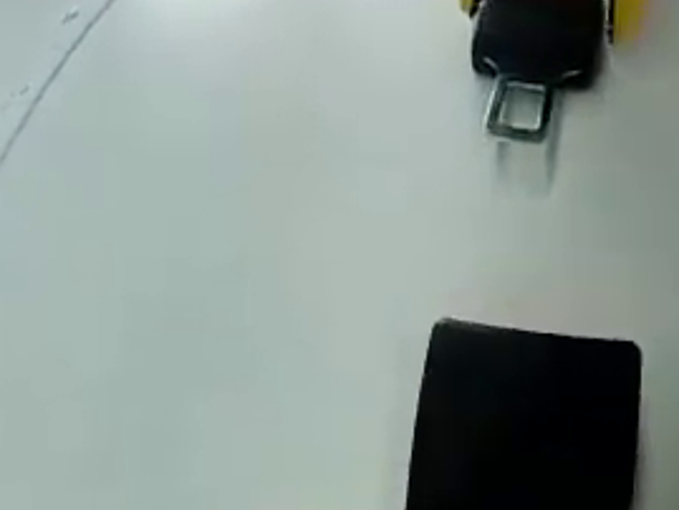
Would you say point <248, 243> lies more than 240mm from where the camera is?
no
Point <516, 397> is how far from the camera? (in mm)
Point <516, 397> sits about 97mm away.
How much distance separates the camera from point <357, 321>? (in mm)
It's about 154mm away.
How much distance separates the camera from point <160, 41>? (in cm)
It's 26.5cm away.
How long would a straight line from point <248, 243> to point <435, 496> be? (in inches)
Best guess: 4.3in.
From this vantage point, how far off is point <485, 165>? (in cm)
I'd estimate 17.1cm.
